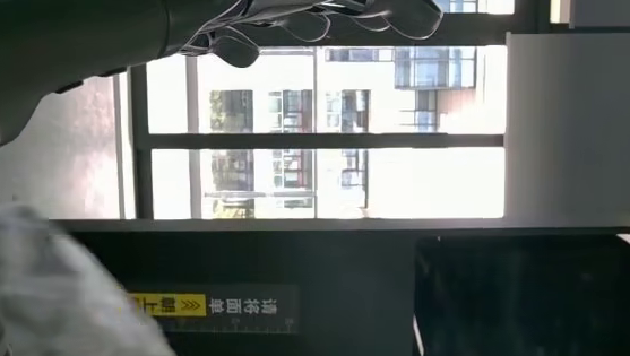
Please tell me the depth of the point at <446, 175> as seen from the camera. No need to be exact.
approx. 2.1 m
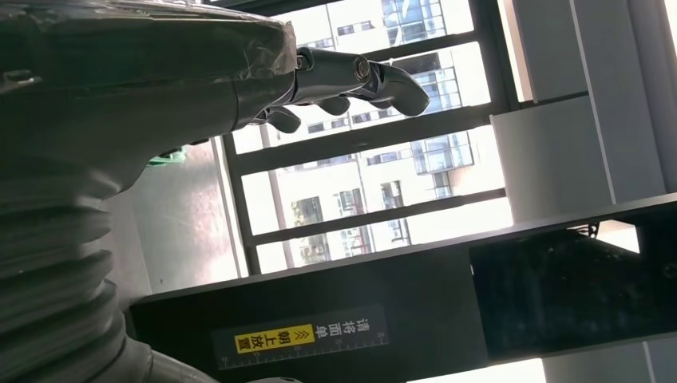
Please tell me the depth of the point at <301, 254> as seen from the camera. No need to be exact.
approx. 2.1 m
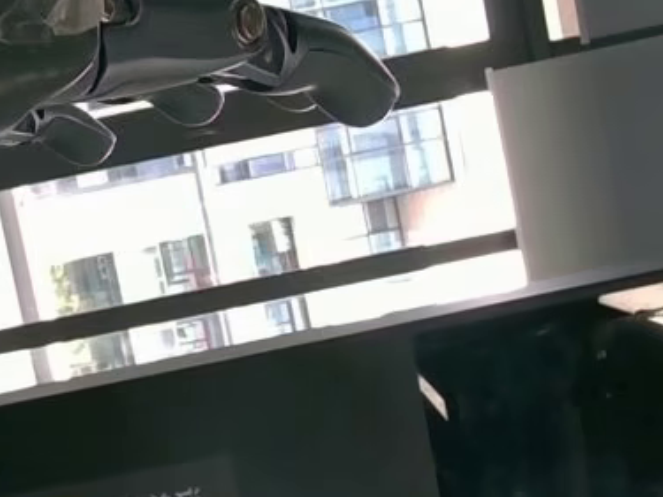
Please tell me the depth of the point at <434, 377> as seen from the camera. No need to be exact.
approx. 0.4 m
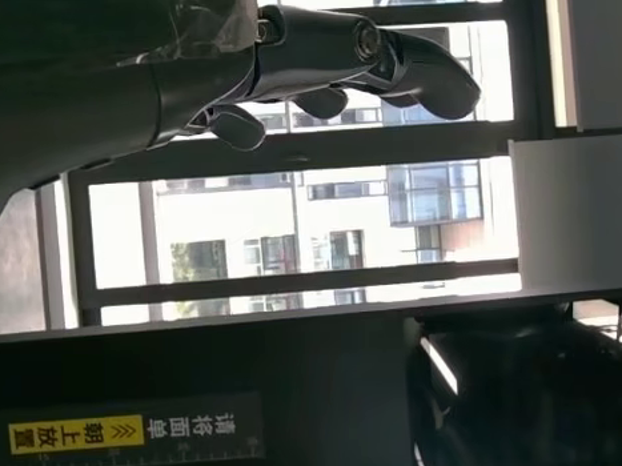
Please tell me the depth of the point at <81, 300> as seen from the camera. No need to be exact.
approx. 2.0 m
